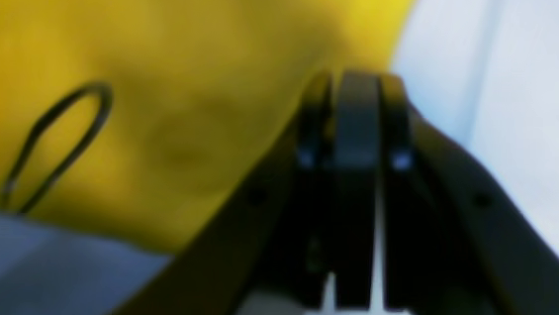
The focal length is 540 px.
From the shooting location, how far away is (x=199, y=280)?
70mm

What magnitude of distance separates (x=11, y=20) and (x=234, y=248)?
5.95 inches

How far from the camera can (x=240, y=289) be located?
6.8 cm

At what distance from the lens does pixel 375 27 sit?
0.556 ft

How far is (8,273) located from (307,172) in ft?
0.537

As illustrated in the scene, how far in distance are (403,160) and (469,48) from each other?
9.4 cm

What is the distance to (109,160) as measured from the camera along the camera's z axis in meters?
0.196

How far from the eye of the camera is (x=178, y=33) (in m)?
0.182

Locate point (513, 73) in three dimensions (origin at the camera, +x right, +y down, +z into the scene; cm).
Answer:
(7.5, -2.7, 16.5)

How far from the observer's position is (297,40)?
17.5 centimetres

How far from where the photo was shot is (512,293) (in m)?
0.061

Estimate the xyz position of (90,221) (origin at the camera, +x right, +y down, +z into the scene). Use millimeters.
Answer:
(-64, 22, 202)

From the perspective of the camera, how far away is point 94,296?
0.208m

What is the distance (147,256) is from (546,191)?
139mm

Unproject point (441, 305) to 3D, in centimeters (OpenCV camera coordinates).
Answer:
(2.6, 2.3, 8.3)

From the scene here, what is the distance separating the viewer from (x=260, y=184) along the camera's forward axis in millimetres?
87

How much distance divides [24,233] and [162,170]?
5.8cm

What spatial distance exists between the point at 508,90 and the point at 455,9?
1.22 inches
